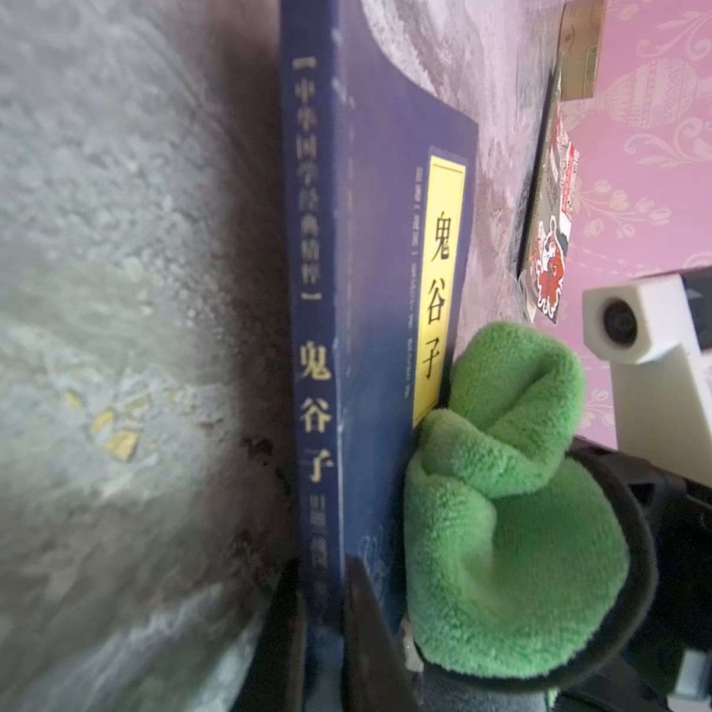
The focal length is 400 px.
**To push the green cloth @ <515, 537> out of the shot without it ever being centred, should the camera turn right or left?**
left

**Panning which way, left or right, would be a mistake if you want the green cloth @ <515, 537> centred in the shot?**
left

